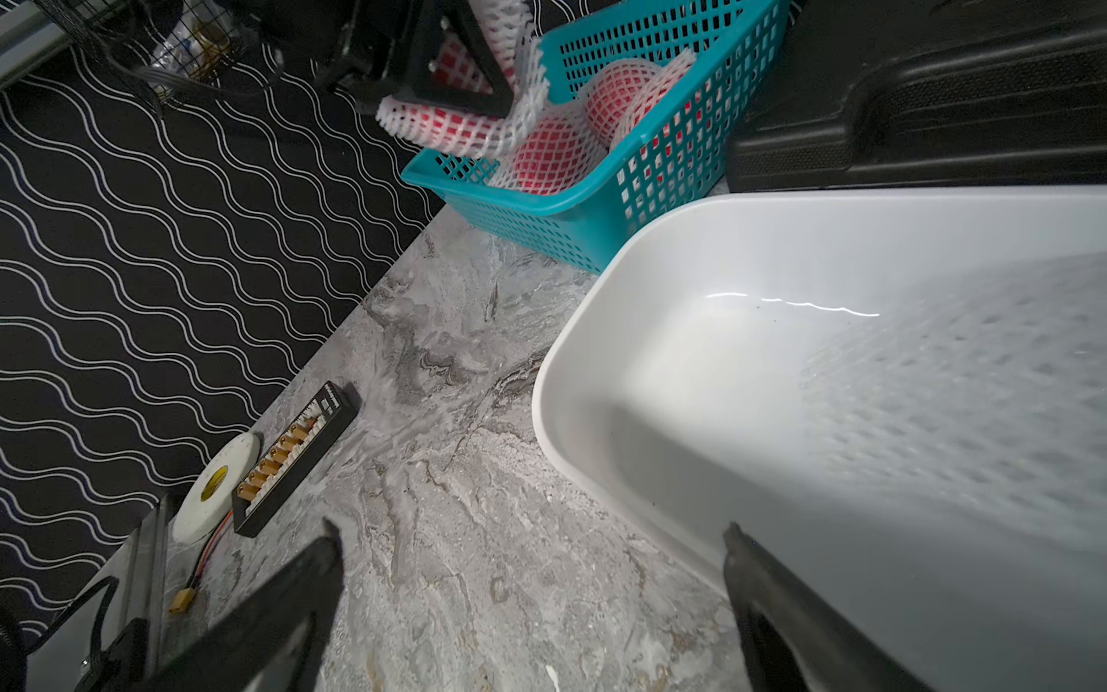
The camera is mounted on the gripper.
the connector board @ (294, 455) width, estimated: 5 cm.
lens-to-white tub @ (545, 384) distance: 20 cm.
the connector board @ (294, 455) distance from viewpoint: 38 cm.
